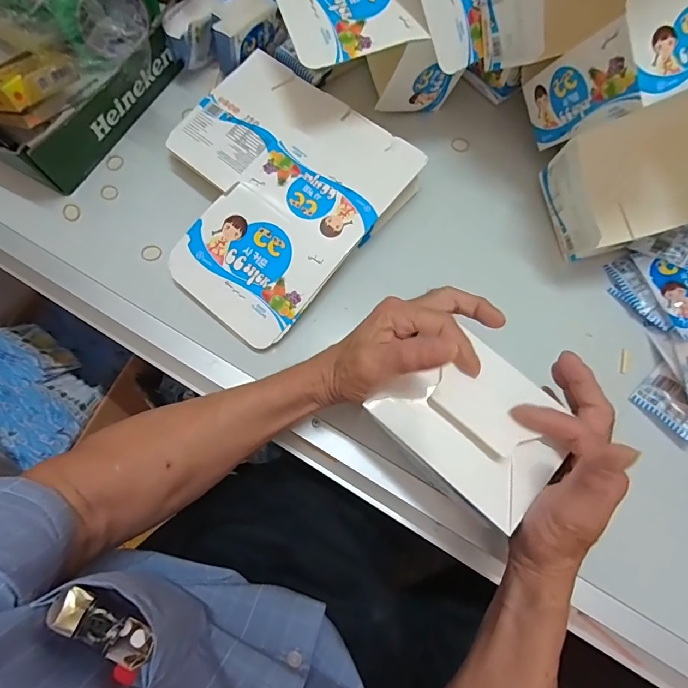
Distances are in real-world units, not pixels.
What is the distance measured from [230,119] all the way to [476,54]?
261 mm

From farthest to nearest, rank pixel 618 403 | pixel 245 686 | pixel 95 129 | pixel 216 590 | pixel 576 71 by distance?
pixel 95 129, pixel 618 403, pixel 576 71, pixel 216 590, pixel 245 686

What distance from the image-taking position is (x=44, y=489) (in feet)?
0.92

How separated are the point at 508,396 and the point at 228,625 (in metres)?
0.28

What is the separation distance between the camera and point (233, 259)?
0.43 metres

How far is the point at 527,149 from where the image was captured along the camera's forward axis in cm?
49.0

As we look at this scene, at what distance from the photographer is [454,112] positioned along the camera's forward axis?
515mm

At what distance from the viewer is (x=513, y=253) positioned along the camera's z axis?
0.46 metres

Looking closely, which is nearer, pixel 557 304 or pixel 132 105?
pixel 557 304

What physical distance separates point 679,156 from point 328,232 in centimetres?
35.8

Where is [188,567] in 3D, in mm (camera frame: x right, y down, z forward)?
(-135, 194, 369)

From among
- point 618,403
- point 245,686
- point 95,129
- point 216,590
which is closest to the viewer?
point 245,686

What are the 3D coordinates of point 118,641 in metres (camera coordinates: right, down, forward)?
(-0.114, 0.150, 0.214)

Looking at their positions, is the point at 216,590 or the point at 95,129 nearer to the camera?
the point at 216,590

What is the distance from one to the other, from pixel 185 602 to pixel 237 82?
50.7 centimetres

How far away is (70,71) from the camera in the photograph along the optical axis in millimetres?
453

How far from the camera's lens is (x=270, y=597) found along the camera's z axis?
1.141 ft

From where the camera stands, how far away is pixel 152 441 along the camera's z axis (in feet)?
1.04

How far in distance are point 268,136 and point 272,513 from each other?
0.44 meters

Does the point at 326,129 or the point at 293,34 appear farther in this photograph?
the point at 326,129

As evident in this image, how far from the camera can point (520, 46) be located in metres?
0.38

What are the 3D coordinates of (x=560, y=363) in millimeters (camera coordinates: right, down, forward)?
(168, 15, 333)

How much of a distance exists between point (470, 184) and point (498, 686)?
45.9 cm
